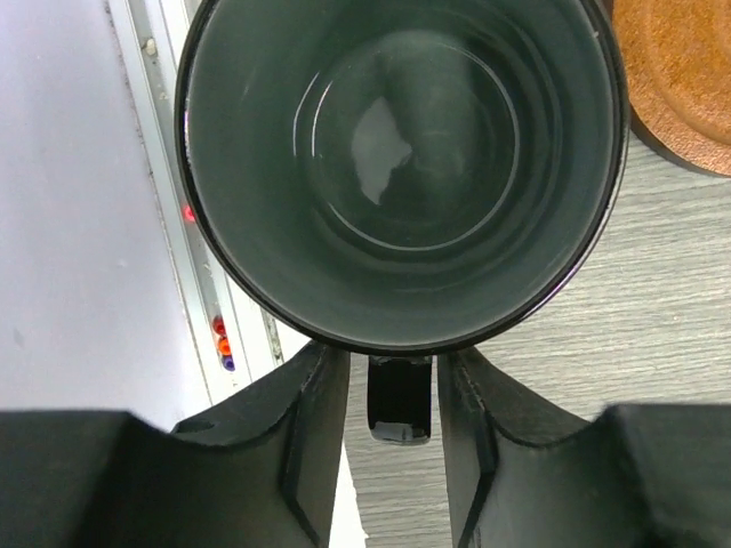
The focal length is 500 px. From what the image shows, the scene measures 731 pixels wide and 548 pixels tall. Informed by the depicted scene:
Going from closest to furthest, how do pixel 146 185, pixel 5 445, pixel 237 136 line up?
pixel 5 445 → pixel 237 136 → pixel 146 185

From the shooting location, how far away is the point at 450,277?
0.403 ft

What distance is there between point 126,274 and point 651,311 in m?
0.226

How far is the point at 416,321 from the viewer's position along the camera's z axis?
0.363 feet

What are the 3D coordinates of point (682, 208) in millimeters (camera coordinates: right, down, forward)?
(121, -25, 179)

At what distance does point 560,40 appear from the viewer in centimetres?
10.0

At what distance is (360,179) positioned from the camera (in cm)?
13.9

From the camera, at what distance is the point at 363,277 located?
128mm

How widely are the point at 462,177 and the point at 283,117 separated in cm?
4.9

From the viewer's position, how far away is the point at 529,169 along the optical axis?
4.75 inches

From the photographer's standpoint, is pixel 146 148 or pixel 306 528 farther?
pixel 146 148

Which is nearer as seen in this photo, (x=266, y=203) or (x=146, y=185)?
(x=266, y=203)

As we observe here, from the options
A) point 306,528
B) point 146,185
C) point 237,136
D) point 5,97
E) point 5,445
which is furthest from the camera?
point 146,185

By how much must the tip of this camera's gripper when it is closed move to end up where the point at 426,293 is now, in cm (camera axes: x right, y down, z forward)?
(0.7, -1.4, -2.9)

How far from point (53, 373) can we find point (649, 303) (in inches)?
8.80

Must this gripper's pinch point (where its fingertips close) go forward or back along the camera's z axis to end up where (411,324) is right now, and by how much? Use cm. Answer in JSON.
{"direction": "back", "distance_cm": 4.0}

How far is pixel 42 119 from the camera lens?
7.63 inches

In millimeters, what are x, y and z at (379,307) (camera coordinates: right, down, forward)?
(4, 8, 117)

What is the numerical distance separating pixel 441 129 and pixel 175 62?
17.0 centimetres

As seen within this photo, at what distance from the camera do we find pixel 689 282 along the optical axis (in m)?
0.184

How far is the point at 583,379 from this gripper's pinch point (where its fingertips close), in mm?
100

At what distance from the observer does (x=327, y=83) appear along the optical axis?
0.439 feet

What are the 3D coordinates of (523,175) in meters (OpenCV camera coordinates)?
(0.040, -0.025, 0.122)

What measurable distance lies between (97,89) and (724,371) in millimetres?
294

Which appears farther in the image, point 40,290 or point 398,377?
point 40,290

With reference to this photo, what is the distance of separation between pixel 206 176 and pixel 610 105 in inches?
3.31

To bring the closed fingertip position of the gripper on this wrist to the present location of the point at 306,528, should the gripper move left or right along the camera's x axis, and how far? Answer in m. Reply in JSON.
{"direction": "left", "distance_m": 0.018}
